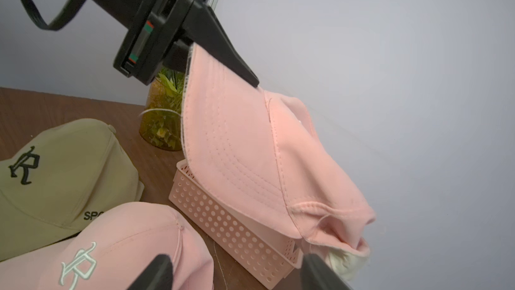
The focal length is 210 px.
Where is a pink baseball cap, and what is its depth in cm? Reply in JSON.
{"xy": [258, 159], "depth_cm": 16.2}
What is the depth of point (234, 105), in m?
0.157
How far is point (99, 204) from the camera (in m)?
0.331
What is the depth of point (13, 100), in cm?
51.4
